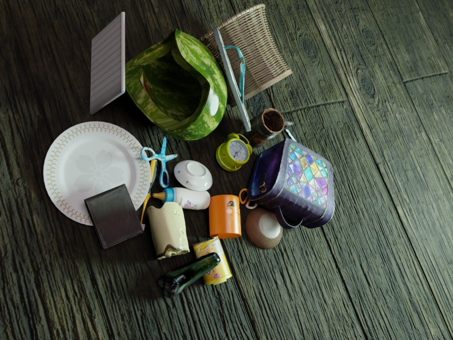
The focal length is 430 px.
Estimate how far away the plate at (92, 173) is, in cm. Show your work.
Edges: (42, 173), (151, 173)
Actual size across the line of sight ≈ 24.9 cm
Size in the image = 151 - 42 = 109 px
Distance from the camera = focal length * actual size / size in the image = 430 * 24.9 / 109 = 98.2 cm
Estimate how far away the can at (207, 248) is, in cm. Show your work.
Edges: (205, 240), (220, 283)
Actual size across the line of sight ≈ 10.8 cm
Size in the image = sqrt((220 - 205)^2 + (283 - 240)^2) = 46 px
Distance from the camera = focal length * actual size / size in the image = 430 * 10.8 / 46 = 101.0 cm
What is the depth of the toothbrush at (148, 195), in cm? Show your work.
Edges: (155, 159), (143, 229)
Actual size across the line of sight ≈ 17.1 cm
Size in the image = sqrt((155 - 143)^2 + (229 - 159)^2) = 71 px
Distance from the camera = focal length * actual size / size in the image = 430 * 17.1 / 71 = 103.6 cm
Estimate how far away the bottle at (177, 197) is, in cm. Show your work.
Edges: (152, 194), (209, 203)
Actual size across the line of sight ≈ 14.3 cm
Size in the image = sqrt((209 - 152)^2 + (203 - 194)^2) = 58 px
Distance from the camera = focal length * actual size / size in the image = 430 * 14.3 / 58 = 106.0 cm
